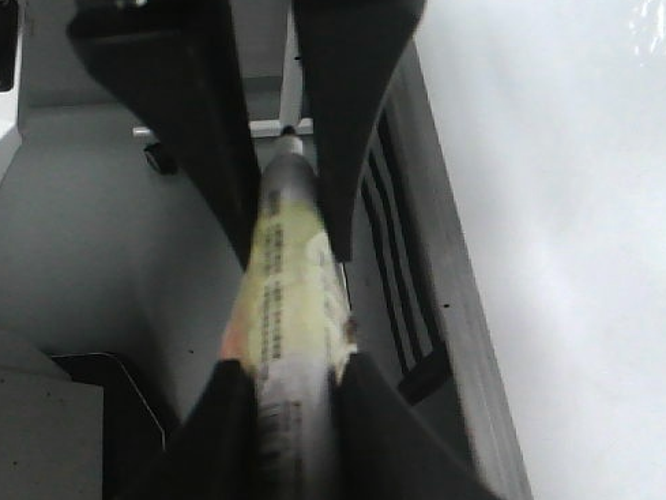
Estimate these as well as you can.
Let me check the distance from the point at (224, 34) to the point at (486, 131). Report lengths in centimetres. 20.1 centimetres
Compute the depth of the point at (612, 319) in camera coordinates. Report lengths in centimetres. 25.7 centimetres
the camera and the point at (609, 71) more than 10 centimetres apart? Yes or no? yes
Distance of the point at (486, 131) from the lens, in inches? 12.2 inches
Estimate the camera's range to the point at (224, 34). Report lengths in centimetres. 13.3 centimetres
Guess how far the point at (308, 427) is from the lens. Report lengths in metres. 0.102 metres
